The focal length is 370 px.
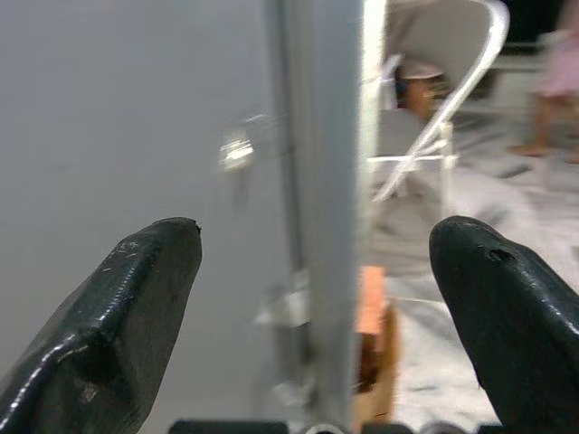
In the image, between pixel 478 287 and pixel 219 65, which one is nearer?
pixel 478 287

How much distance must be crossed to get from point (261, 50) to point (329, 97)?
39mm

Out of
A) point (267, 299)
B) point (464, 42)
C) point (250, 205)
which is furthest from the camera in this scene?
point (464, 42)

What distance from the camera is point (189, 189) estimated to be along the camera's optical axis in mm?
219

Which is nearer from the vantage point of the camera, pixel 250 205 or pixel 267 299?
pixel 250 205

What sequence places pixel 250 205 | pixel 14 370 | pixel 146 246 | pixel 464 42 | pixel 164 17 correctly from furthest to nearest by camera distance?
1. pixel 464 42
2. pixel 250 205
3. pixel 164 17
4. pixel 146 246
5. pixel 14 370

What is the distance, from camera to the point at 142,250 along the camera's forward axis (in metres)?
0.073

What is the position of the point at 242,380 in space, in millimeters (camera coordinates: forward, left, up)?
(356, 48, -159)

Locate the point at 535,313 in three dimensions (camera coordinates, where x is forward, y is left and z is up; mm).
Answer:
(63, -42, -17)

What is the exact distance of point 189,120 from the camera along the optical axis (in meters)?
0.191

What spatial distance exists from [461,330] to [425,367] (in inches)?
38.37

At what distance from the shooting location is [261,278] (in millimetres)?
260

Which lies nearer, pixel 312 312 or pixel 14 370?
pixel 14 370

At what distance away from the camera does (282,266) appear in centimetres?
25.0

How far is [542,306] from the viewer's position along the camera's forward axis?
0.062m

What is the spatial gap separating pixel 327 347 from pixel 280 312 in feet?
0.192

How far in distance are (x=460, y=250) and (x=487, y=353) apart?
0.023m

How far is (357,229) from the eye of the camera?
0.229 meters

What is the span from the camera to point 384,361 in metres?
0.906

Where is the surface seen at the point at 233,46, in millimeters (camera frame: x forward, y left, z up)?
(167, 26, 77)

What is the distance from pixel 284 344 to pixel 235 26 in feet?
0.789

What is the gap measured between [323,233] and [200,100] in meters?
0.105

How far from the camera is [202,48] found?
168mm
